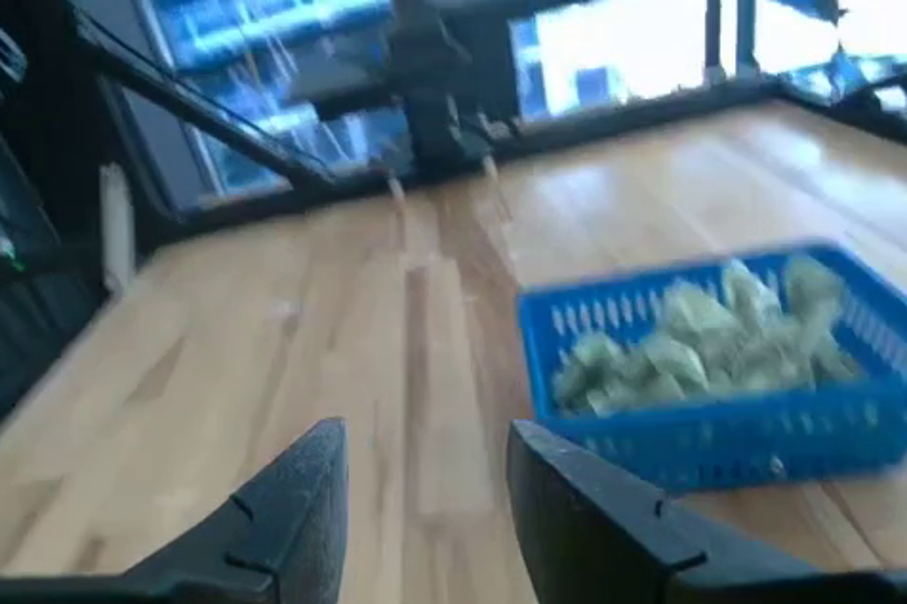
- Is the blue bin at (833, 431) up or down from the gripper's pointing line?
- It's down.
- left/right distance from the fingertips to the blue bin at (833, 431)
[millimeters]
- Maybe 161 millimeters right.
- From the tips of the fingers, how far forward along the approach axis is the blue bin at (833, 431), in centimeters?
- Roughly 11.0 centimeters ahead of the tips.
